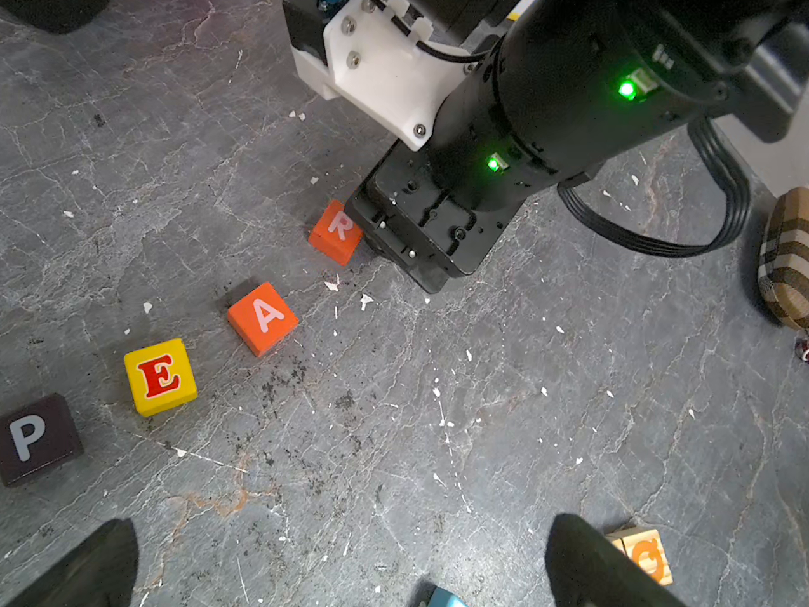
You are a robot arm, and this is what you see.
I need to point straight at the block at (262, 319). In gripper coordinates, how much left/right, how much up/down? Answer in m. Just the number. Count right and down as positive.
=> -0.045, 0.028
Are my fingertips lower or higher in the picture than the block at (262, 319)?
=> lower
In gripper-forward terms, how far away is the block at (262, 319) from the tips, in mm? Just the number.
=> 151
